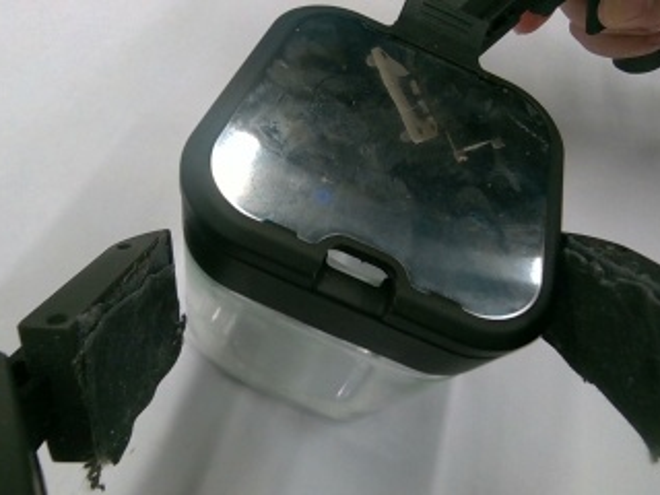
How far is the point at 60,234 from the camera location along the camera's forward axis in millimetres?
152

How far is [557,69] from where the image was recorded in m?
0.299

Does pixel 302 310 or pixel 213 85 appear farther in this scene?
pixel 213 85

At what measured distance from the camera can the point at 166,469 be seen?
0.125 m

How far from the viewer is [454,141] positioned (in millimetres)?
99

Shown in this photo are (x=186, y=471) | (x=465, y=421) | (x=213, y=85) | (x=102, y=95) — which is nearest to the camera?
(x=186, y=471)

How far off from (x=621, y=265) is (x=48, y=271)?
159 mm

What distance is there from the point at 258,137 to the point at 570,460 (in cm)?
15.6

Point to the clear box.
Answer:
(312, 357)

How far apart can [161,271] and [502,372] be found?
0.136 meters

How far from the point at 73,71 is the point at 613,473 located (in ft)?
0.879

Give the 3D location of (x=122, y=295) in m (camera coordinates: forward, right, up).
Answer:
(0.072, -0.034, -0.008)

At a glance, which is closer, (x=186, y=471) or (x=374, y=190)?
(x=374, y=190)

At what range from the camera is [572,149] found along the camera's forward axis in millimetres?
257

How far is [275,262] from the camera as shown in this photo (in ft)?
0.248

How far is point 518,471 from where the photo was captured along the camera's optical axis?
153 millimetres

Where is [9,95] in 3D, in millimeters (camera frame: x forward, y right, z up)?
(176, -131, 62)

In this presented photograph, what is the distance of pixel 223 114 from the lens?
8.8 centimetres
